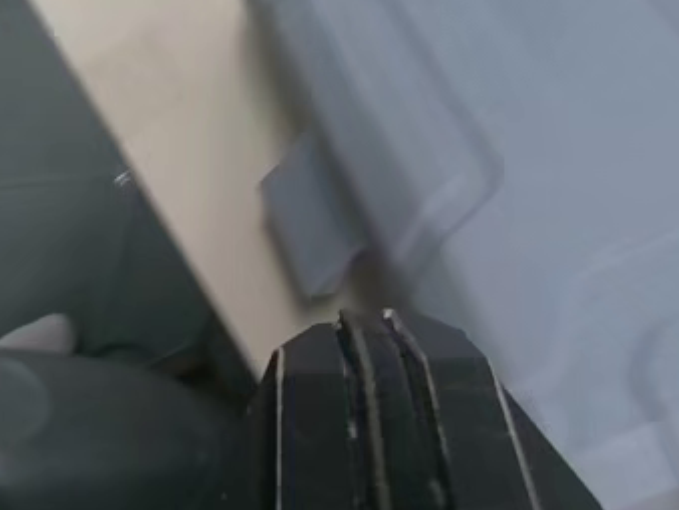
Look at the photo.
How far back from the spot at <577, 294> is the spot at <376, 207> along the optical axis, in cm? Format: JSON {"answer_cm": 2.6}
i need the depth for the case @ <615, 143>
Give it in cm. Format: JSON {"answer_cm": 16.4}
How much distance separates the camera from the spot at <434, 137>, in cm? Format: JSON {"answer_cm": 17.4}
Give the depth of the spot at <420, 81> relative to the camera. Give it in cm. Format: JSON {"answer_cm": 18.6}
